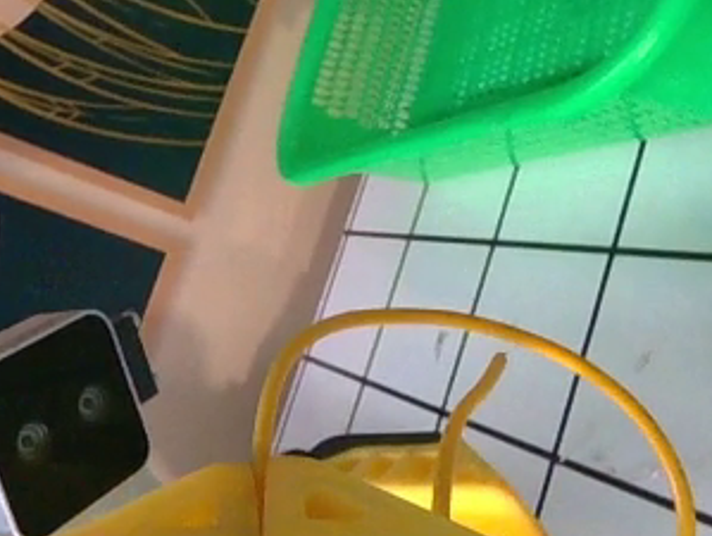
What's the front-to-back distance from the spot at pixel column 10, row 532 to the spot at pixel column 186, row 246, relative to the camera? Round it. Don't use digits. fifty-six centimetres
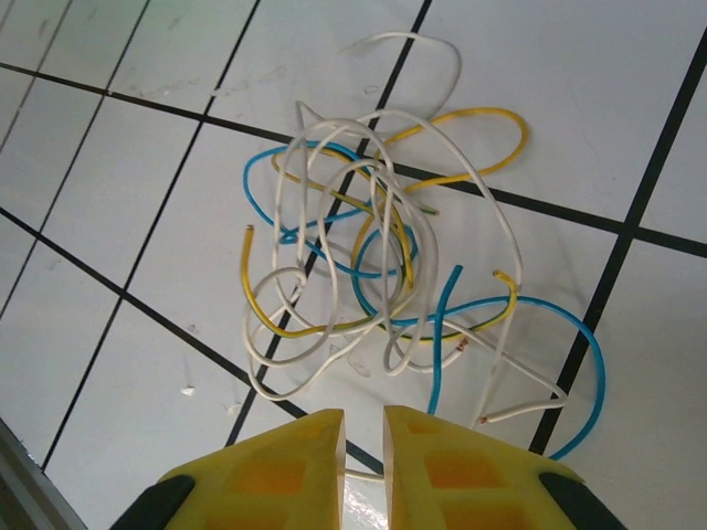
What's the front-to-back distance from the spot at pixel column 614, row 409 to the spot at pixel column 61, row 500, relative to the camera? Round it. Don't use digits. nine centimetres
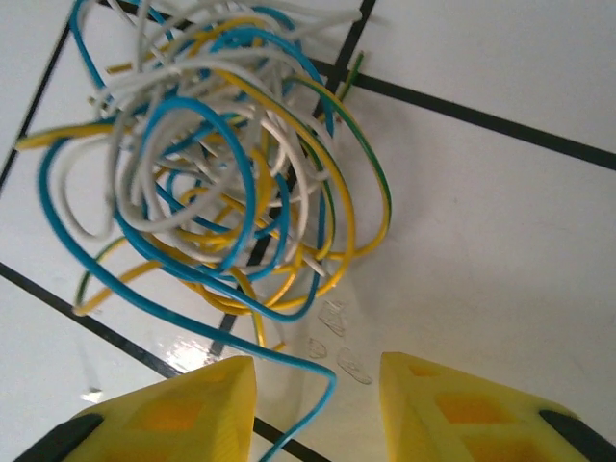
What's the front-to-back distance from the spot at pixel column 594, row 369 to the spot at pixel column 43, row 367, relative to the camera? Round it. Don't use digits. four centimetres
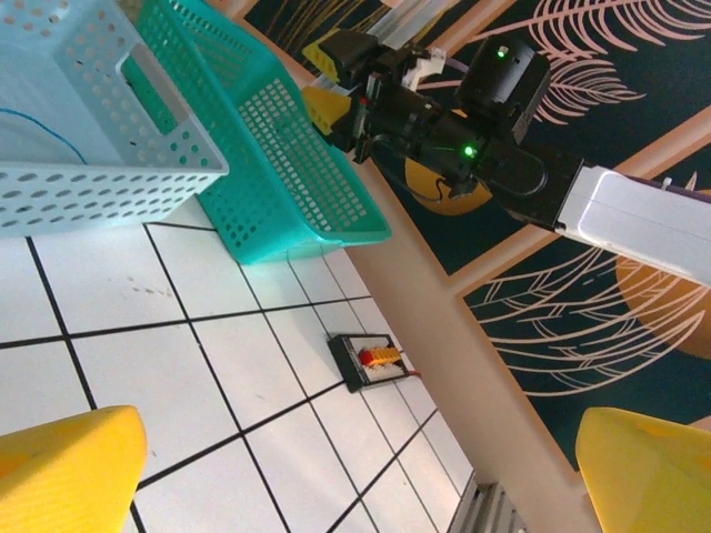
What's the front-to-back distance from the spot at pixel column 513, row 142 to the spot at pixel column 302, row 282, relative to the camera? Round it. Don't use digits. eighteen centimetres
